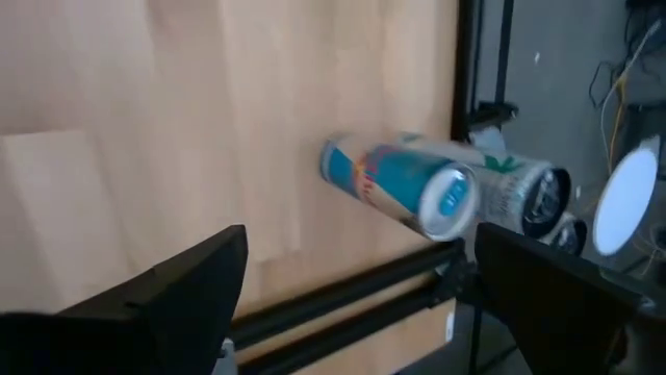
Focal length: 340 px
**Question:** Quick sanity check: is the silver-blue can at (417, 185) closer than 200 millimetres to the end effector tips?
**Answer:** yes

